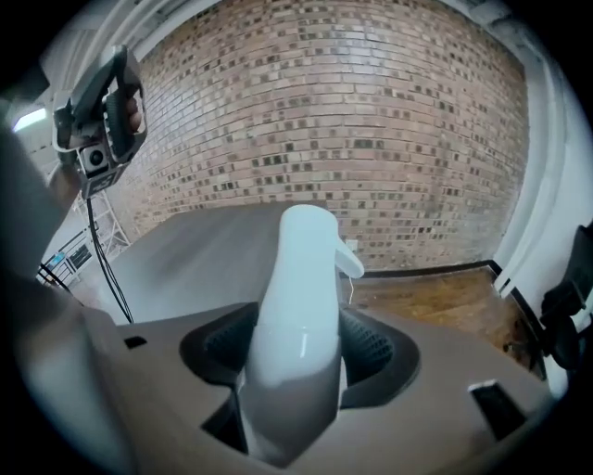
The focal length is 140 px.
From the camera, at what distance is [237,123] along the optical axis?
652 millimetres

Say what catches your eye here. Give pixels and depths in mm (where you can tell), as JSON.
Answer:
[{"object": "white spray bottle", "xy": [302, 279]}, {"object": "dark grey table", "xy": [195, 256], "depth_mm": 425}]

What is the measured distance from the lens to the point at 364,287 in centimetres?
106.5

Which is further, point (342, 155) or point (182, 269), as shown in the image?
point (342, 155)

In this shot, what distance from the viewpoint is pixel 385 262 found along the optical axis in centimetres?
101.7

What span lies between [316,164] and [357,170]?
0.232 m

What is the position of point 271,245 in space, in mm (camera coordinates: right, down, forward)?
(-85, 36, 437)

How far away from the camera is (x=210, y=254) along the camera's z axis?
424 mm

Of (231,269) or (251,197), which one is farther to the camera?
(251,197)

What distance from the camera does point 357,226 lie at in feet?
2.951

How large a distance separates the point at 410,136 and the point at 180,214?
62.64 inches

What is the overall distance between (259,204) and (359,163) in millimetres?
612

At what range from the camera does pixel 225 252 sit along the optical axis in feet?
1.399

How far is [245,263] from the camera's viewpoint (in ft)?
1.224

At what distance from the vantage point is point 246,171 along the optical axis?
2.648 feet

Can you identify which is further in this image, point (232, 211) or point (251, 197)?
point (251, 197)

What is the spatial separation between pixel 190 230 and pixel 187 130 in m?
0.735

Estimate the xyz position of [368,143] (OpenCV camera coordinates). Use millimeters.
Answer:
(377, -485, 623)
